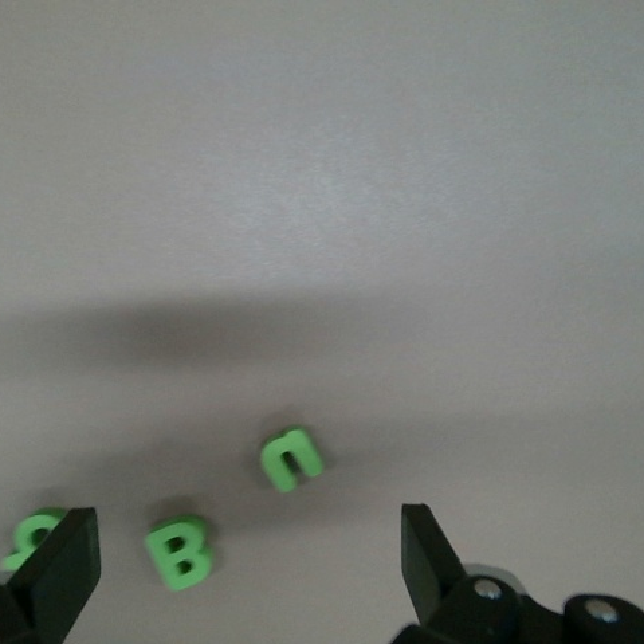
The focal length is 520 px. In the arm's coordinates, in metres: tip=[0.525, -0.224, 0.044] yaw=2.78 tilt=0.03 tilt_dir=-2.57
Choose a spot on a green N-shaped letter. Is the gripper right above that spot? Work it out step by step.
Green N-shaped letter: at (293, 443)
Going straight down, the gripper lands at: (256, 460)
Error right in the image ≈ 0.015 m
Error up in the image ≈ 0.009 m
Image right, in the arm's axes = (cos(yaw), sin(yaw)) = (cos(2.78), sin(2.78)) = (-0.935, 0.354)
Image up, in the arm's axes = (-sin(yaw), cos(yaw)) = (-0.354, -0.935)
Move = error right · image right + error up · image up = 0.015 · (-0.935, 0.354) + 0.009 · (-0.354, -0.935) = (-0.017, -0.003) m
New position = tip + move = (0.525, -0.224) + (-0.017, -0.003) = (0.508, -0.227) m
Length of the move = √((-0.017)² + (-0.003)²) = 0.017 m
Lined up (within 0.02 m)? 0.017 < 0.02, so yes
